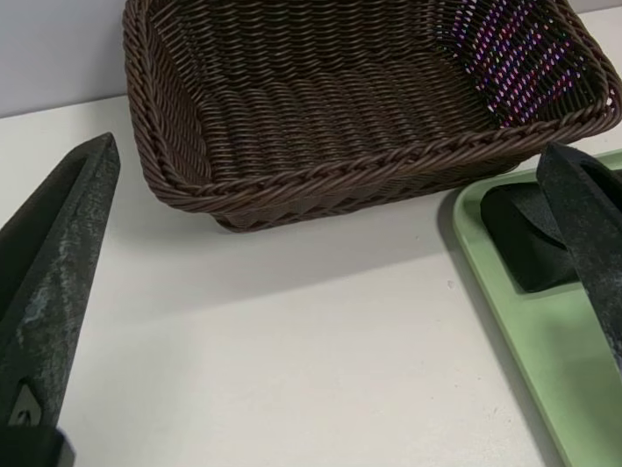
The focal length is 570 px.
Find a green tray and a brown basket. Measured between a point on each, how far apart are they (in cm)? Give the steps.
Green tray: at (549, 322), depth ≈ 35.7 cm
Brown basket: at (353, 76), depth ≈ 47.9 cm
Offset across the image ≈ 20.8 cm
Depth offset = 47.9 - 35.7 = 12.2 cm
Distance = √(offset across the image² + depth offset²) = √(20.8² + 12.2²) = 24.1 cm
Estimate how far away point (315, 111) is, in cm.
45.8
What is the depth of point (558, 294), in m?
0.368
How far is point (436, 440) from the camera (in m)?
0.321
